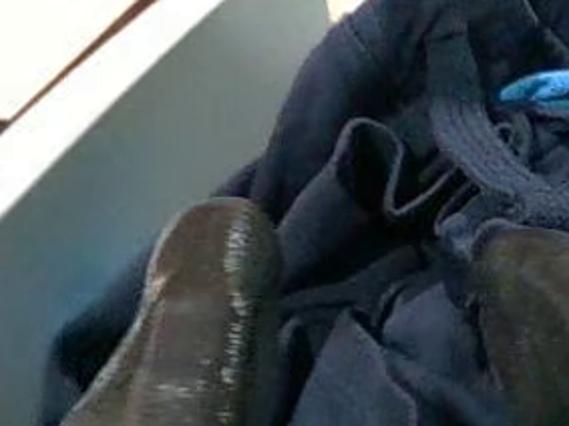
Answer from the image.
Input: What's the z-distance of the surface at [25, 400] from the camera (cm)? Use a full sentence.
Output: The distance between the lens and the surface at [25, 400] is 26.3cm.
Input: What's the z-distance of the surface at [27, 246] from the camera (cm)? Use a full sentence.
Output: The distance between the lens and the surface at [27, 246] is 25.8cm.
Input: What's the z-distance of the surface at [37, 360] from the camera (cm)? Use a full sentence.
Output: The distance between the lens and the surface at [37, 360] is 26.7cm.
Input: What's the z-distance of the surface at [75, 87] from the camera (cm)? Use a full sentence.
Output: The distance between the lens and the surface at [75, 87] is 29.6cm.
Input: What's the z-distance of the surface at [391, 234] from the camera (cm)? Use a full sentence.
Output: The distance between the lens and the surface at [391, 234] is 20.4cm.
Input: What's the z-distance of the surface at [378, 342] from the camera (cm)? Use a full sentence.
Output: The distance between the lens and the surface at [378, 342] is 18.1cm.
